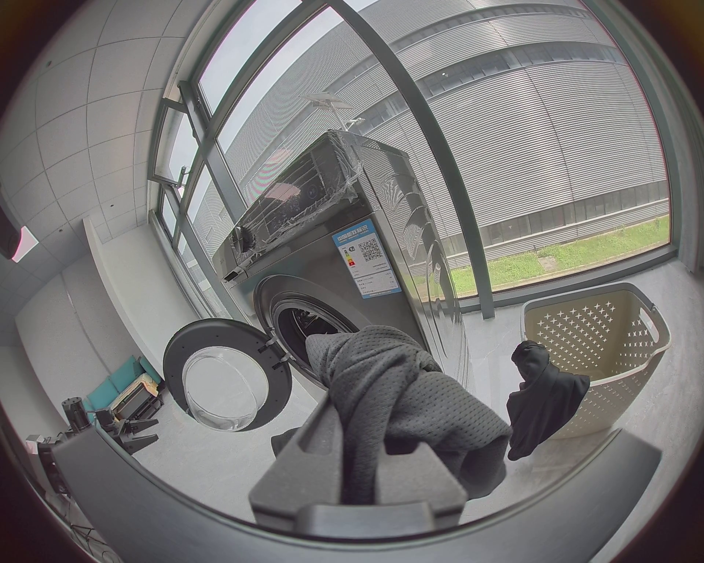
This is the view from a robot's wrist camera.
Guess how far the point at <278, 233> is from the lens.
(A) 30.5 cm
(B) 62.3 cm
A
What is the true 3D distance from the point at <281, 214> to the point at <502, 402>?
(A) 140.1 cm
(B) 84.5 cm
B
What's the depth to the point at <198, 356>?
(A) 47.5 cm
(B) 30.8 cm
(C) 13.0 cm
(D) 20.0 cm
A
